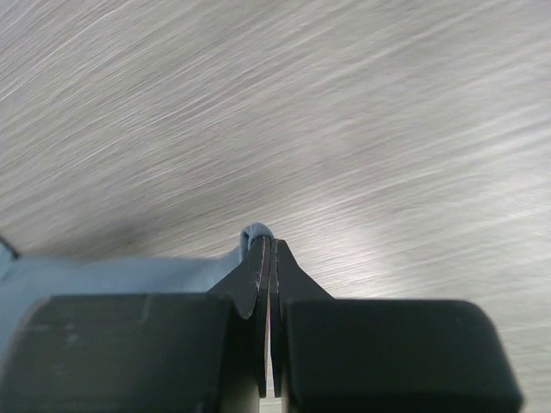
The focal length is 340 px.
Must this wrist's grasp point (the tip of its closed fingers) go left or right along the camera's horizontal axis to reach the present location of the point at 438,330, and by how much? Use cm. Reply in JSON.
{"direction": "right", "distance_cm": 1.9}

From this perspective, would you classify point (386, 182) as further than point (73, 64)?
No

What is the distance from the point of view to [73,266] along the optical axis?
0.358 meters

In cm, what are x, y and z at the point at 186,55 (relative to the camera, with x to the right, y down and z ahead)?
(-7.4, -12.3, 27.4)

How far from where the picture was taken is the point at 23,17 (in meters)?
0.310

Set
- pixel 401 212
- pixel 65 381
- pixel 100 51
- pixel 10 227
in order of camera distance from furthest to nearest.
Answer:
pixel 10 227 → pixel 100 51 → pixel 401 212 → pixel 65 381

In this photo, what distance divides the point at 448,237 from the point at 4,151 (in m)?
0.436

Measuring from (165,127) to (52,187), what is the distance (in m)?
0.152

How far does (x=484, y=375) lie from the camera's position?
3.0cm

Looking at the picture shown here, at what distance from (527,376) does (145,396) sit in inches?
12.77

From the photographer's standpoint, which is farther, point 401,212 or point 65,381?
point 401,212

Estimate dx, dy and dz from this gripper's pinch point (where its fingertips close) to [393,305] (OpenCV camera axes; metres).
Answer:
(0.015, -0.008, -0.115)

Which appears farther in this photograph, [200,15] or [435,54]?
[200,15]

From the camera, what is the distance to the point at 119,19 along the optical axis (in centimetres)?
28.4

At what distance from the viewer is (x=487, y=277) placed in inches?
9.76

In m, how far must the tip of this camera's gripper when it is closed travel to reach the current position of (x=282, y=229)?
0.135

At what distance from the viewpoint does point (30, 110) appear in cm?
33.1

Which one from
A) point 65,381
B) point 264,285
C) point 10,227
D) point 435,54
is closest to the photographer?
point 65,381

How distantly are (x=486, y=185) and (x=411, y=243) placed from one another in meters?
0.066

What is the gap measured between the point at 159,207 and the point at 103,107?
4.11 inches

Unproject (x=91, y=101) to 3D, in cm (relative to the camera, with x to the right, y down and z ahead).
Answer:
(-17.1, -9.6, 30.9)

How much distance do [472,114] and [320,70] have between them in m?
0.109

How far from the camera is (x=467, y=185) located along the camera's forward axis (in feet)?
0.782

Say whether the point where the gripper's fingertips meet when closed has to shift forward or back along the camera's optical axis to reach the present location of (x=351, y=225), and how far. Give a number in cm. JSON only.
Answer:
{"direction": "forward", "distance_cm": 11.8}

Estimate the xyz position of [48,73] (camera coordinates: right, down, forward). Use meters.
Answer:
(-0.216, -0.126, 0.316)

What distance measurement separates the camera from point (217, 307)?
3.9 cm

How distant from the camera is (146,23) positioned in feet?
0.911
